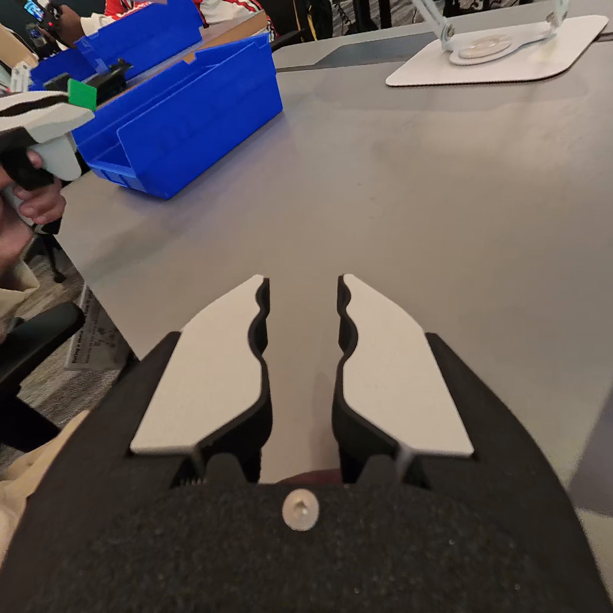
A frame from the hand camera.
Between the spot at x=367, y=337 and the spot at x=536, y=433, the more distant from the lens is the spot at x=536, y=433.
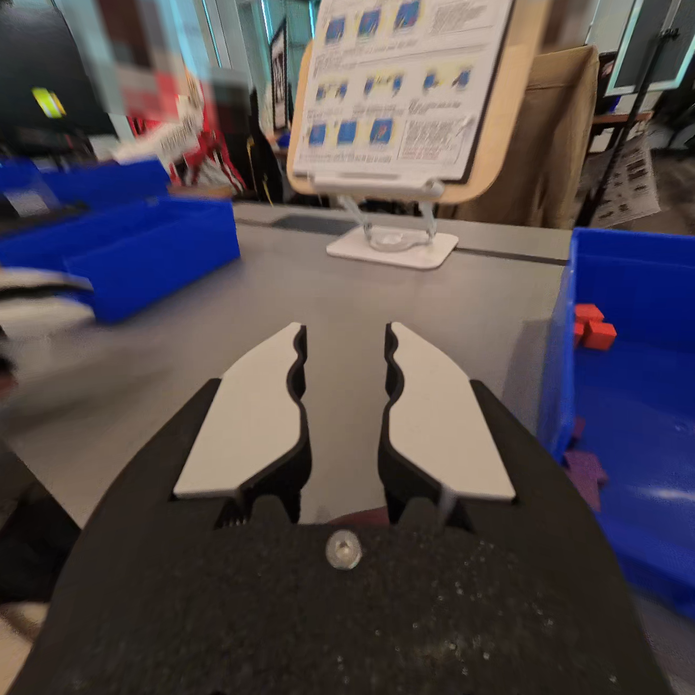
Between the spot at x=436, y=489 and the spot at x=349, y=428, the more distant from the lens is the spot at x=349, y=428.
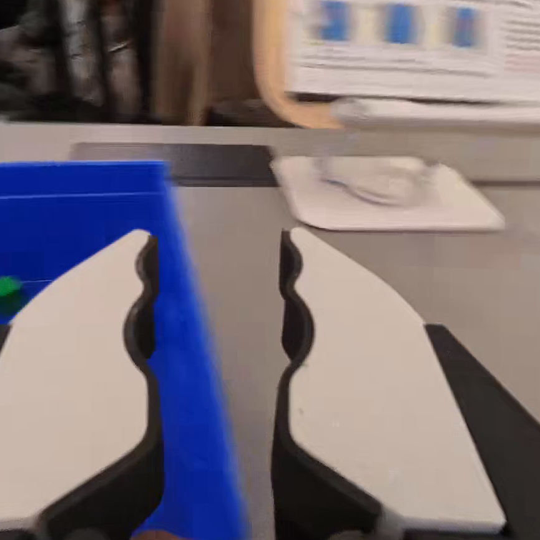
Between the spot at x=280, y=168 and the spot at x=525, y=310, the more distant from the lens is the spot at x=280, y=168.
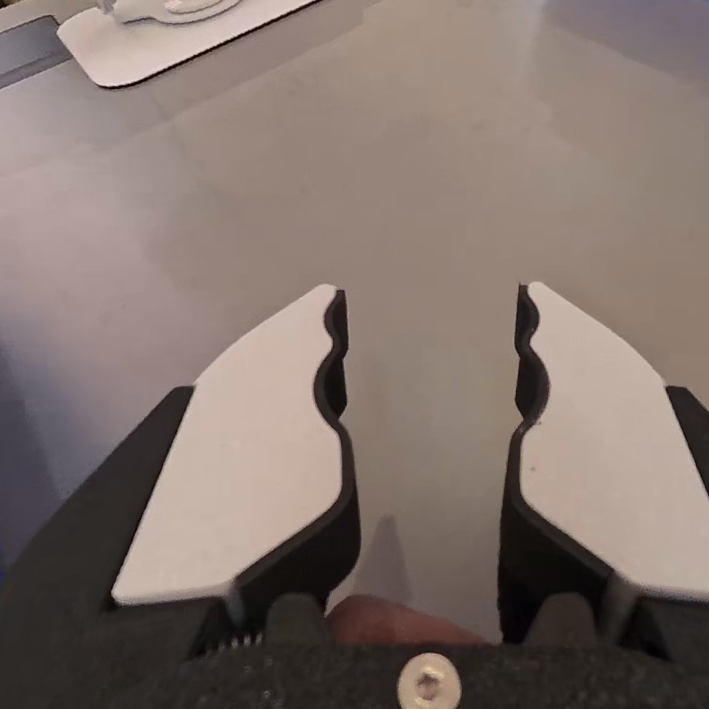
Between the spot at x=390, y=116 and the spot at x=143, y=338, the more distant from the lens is the spot at x=390, y=116.
